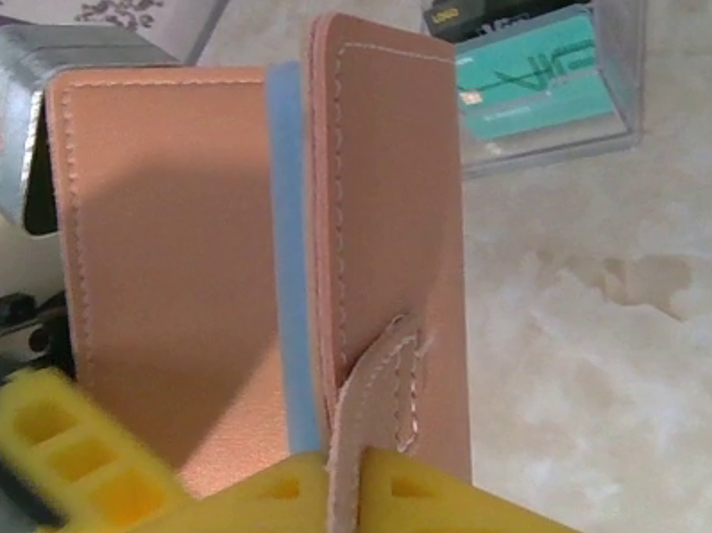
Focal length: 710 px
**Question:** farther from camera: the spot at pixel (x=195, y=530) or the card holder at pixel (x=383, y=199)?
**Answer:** The card holder at pixel (x=383, y=199) lies farther out.

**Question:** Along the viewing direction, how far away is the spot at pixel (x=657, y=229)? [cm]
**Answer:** Estimated at 32 cm.

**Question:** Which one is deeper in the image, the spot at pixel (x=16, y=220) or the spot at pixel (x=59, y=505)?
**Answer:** The spot at pixel (x=16, y=220).

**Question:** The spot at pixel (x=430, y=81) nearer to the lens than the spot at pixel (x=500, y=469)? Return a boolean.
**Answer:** true

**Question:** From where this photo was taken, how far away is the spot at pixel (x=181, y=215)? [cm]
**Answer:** It's roughly 14 cm from the lens.

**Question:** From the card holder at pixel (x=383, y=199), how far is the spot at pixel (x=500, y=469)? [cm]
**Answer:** 25 cm

